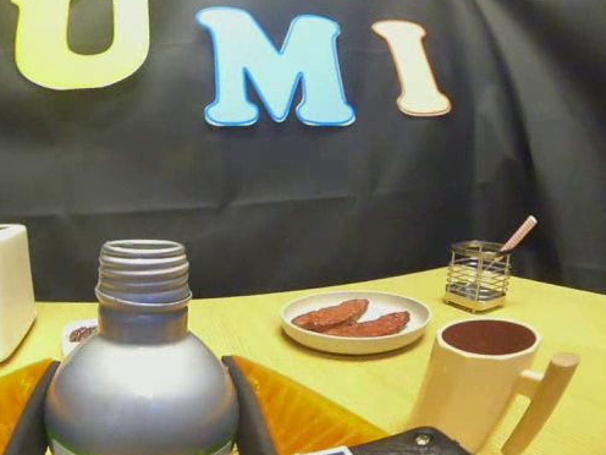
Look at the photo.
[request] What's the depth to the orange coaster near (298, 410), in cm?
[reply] About 11cm from the camera.
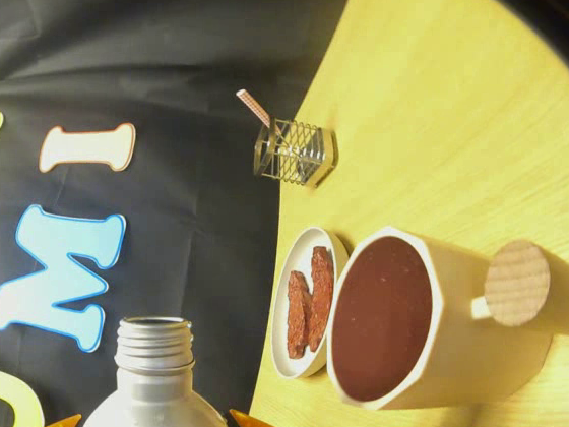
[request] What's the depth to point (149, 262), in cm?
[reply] About 62cm from the camera.
